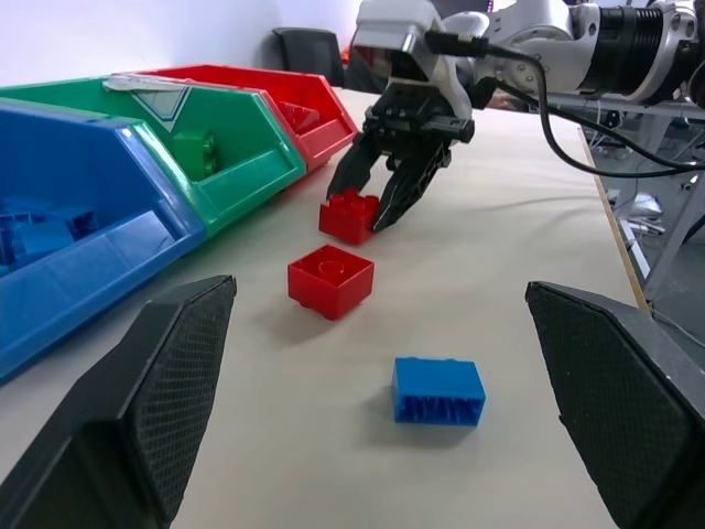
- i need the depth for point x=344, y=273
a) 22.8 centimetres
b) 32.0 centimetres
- a)
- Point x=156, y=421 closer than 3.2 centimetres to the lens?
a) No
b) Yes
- a)
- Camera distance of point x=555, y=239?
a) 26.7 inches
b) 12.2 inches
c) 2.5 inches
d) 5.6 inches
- b)
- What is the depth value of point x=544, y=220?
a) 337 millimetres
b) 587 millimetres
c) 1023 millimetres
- a)
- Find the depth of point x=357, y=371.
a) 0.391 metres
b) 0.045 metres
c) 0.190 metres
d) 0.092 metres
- c)
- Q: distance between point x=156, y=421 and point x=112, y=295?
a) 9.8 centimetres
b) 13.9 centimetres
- b)
